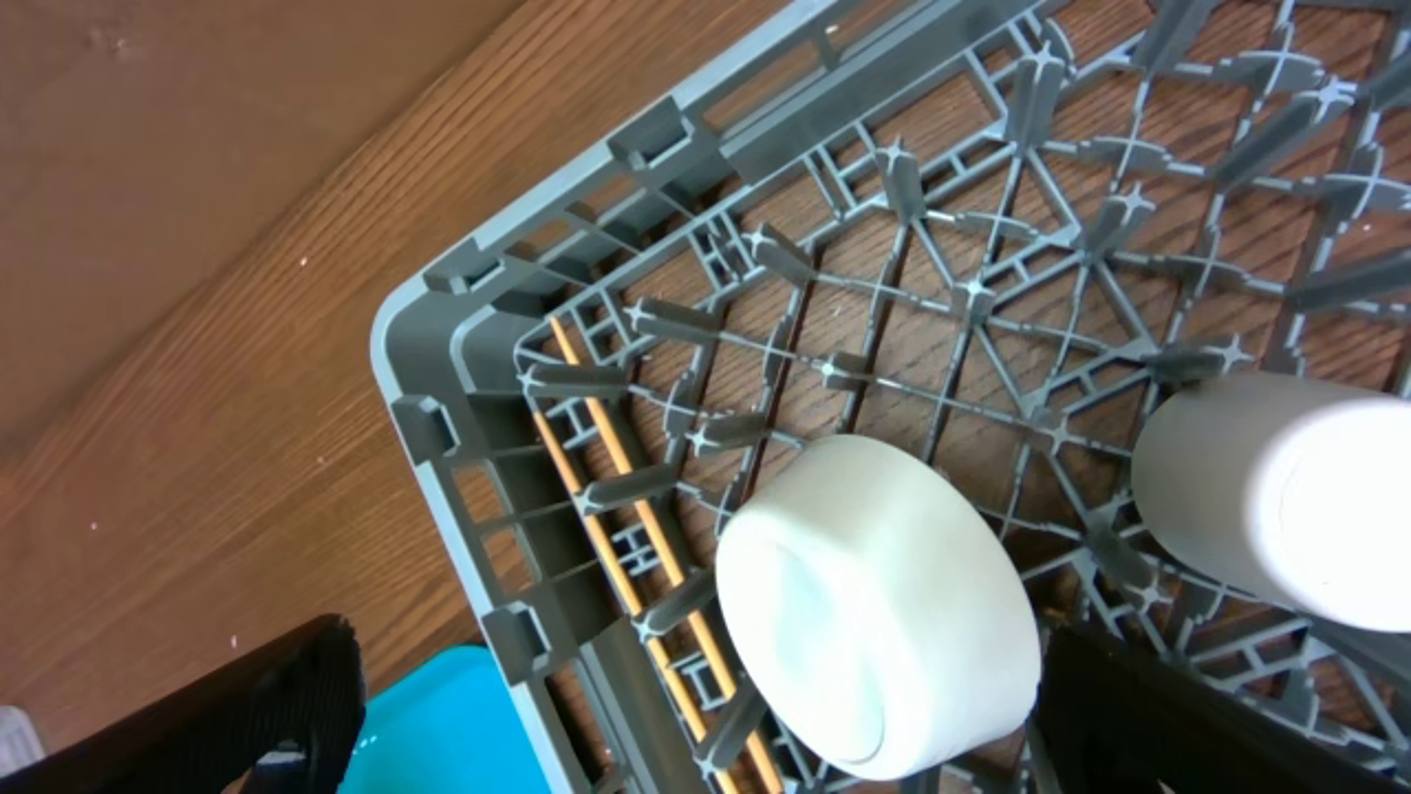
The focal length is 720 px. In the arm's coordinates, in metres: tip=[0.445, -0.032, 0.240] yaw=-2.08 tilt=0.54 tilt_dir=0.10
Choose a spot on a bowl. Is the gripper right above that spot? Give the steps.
Bowl: pixel (885, 596)
Where the gripper would land: (839, 511)
Gap right in the image ≈ 0.014 m
Gap up in the image ≈ -0.022 m
Image right, in the arm's axes = (cos(yaw), sin(yaw)) = (cos(-2.08), sin(-2.08)) = (-0.487, -0.873)
Image up, in the arm's axes = (-sin(yaw), cos(yaw)) = (0.873, -0.487)
Move = gap right × image right + gap up × image up = 0.014 × (-0.487, -0.873) + (-0.022) × (0.873, -0.487) = (-0.026, -0.002) m
Target = tip + move = (0.445, -0.032) + (-0.026, -0.002) = (0.419, -0.034) m
Distance to move = √((-0.026)² + (-0.002)²) = 0.026 m
Lined up (within 0.02 m)? 0.026 ≥ 0.02, so no
